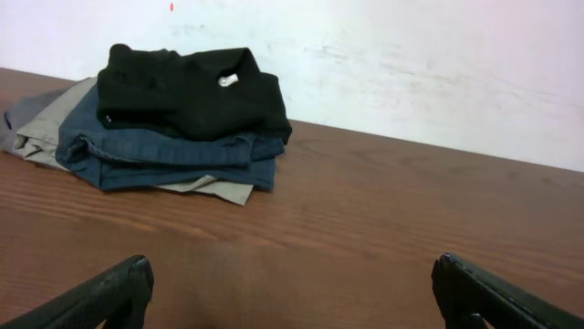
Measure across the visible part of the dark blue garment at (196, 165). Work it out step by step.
Real span ≈ 24.4 cm
Opposite edges: (60, 127), (272, 187)
Span in pixels = √((272 - 60)² + (187 - 127)²) = 220 px
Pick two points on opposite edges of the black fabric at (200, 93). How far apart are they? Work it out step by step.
Real span ≈ 22.5 cm
Opposite edges: (97, 90), (281, 96)
Span in pixels = √((281 - 97)² + (96 - 90)²) = 184 px
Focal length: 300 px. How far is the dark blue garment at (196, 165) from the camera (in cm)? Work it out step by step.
Depth = focal length × real span / span in pixels = 300 × 24.4 / 220 = 33.3 cm
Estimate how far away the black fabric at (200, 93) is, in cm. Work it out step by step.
Depth = focal length × real span / span in pixels = 300 × 22.5 / 184 = 36.7 cm
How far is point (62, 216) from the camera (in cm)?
29.8
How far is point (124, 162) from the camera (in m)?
0.31
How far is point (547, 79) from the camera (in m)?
0.57
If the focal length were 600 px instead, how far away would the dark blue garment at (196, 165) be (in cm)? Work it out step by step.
Depth = focal length × real span / span in pixels = 600 × 24.4 / 220 = 66.5 cm
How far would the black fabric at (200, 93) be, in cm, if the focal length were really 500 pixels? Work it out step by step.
Depth = focal length × real span / span in pixels = 500 × 22.5 / 184 = 61.1 cm
